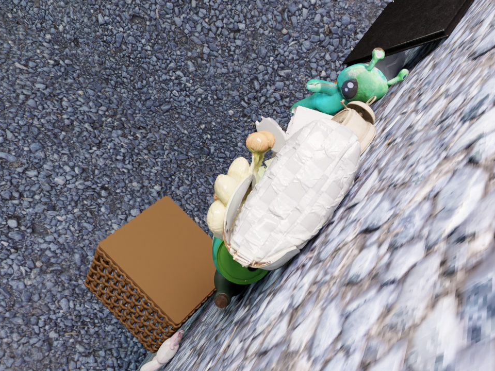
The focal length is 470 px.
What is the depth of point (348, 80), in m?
0.72
